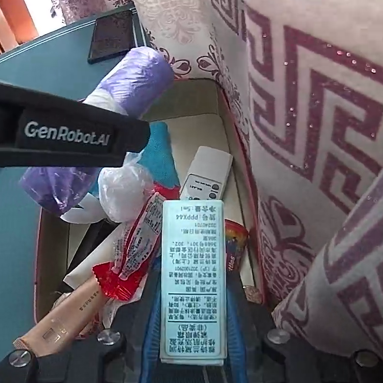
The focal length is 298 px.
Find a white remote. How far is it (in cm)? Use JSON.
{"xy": [209, 176], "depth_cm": 29.4}
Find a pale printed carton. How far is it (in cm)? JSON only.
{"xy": [193, 281], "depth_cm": 11.3}
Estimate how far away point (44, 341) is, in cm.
16.3
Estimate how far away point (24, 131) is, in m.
0.064
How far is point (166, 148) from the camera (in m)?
0.299
